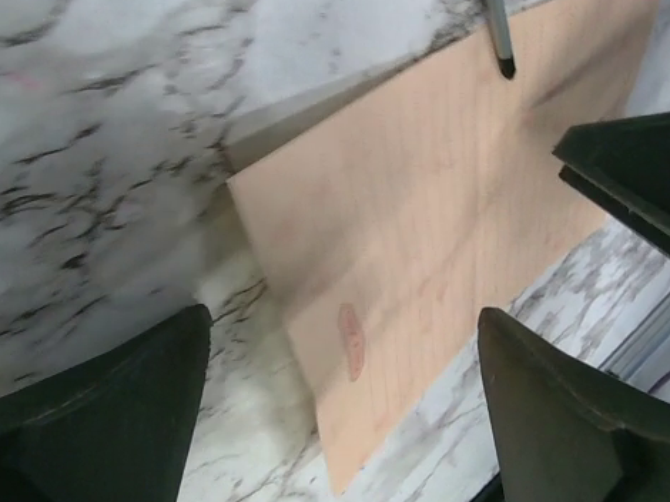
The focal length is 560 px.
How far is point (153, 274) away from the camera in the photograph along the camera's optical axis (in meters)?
0.140

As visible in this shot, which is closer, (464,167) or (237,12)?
(237,12)

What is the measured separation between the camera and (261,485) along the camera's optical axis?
8.29 inches

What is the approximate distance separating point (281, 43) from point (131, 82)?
1.44 inches

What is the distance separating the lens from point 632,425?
6.9 cm

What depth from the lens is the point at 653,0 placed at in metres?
0.234

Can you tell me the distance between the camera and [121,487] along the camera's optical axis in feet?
0.318

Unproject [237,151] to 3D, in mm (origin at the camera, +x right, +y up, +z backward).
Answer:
(-24, 24, -139)

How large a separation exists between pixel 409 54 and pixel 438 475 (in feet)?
0.817

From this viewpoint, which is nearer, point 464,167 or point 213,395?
point 213,395

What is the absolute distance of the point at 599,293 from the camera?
0.361 meters

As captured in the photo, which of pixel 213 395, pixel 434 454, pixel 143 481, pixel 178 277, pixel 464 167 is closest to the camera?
pixel 143 481

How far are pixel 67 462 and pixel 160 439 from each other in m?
0.036

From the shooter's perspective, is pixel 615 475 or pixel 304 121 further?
pixel 304 121

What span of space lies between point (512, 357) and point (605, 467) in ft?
0.140

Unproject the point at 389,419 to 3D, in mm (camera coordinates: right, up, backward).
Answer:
(25, -76, -249)

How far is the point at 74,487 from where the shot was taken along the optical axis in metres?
0.082

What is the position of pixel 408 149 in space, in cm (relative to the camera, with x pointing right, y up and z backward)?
(2.3, 3.2, -17.7)

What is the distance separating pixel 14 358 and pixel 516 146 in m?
0.182

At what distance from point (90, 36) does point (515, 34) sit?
0.446 feet

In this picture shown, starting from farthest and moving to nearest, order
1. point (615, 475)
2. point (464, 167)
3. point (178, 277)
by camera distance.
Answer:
point (464, 167), point (178, 277), point (615, 475)

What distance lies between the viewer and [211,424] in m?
0.178

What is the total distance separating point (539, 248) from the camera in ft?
0.899
